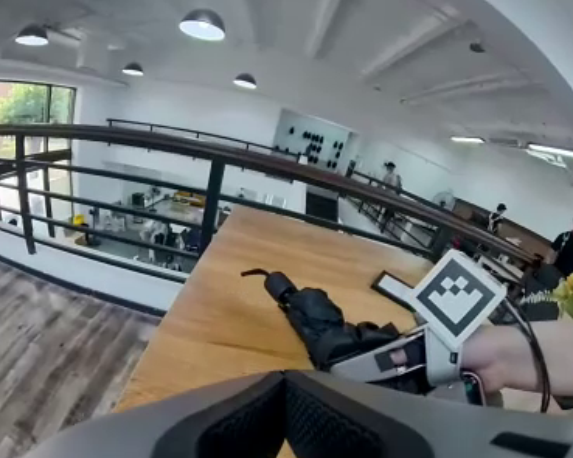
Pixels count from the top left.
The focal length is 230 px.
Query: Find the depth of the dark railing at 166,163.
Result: 21.4 ft.
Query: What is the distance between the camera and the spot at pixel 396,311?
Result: 1.9 ft.
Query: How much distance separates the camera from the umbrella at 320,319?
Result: 1.0 ft.
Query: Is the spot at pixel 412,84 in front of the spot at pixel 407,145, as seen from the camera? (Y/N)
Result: Y.
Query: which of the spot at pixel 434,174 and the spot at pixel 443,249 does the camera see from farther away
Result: The spot at pixel 434,174.
